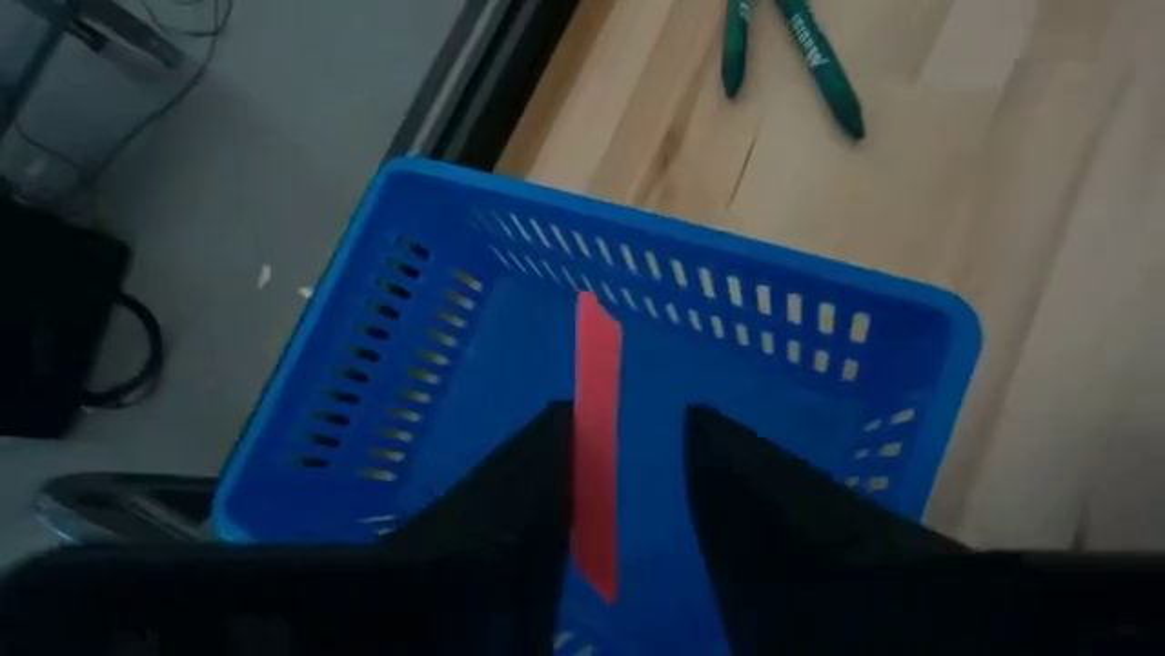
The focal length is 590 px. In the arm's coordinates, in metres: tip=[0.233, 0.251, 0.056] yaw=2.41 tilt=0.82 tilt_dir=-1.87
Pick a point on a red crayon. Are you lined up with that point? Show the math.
Red crayon: at (596, 390)
Where the gripper would land, going straight down: (640, 436)
Error right in the picture ≈ -0.004 m
Error up in the picture ≈ 0.006 m
Picture right, in the arm's axes = (cos(yaw), sin(yaw)) = (cos(2.41), sin(2.41)) = (-0.744, 0.668)
Picture up, in the arm's axes = (-sin(yaw), cos(yaw)) = (-0.668, -0.744)
Move = error right × picture right + error up × picture up = -0.004 × (-0.744, 0.668) + 0.006 × (-0.668, -0.744) = (-0.001, -0.007) m
New position = tip + move = (0.233, 0.251) + (-0.001, -0.007) = (0.232, 0.244) m
Length of the move = √((-0.001)² + (-0.007)²) = 0.007 m
Lined up (within 0.02 m)? 0.007 < 0.02, so yes
